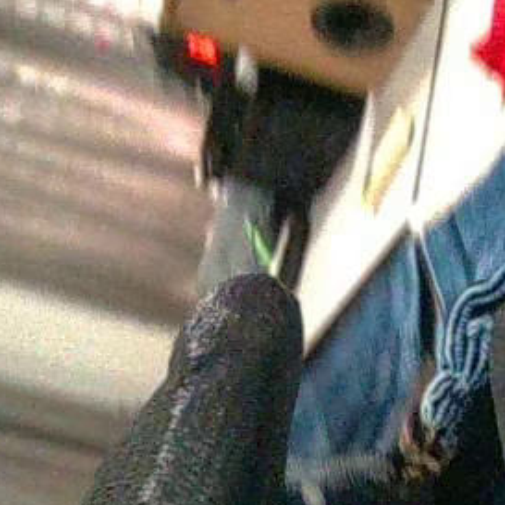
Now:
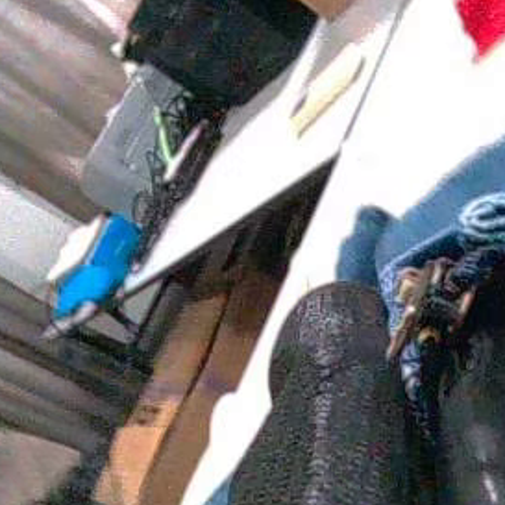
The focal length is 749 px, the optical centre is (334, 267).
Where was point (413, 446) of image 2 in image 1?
on the gripper
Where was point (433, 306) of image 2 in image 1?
moved
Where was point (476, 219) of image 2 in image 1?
moved
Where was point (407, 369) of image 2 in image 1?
on the gripper
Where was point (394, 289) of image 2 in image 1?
moved
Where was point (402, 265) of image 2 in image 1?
moved
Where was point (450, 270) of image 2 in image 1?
moved
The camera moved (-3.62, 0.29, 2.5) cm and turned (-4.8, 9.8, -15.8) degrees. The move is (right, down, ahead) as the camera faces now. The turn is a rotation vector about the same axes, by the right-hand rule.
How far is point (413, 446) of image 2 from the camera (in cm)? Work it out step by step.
Same point in image 1: it moves with the camera, so can't triangulate
Estimated depth ≈ 6.7 cm
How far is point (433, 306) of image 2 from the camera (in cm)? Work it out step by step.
Same point in image 1: it moved, so can't triangulate
Estimated depth ≈ 7.6 cm
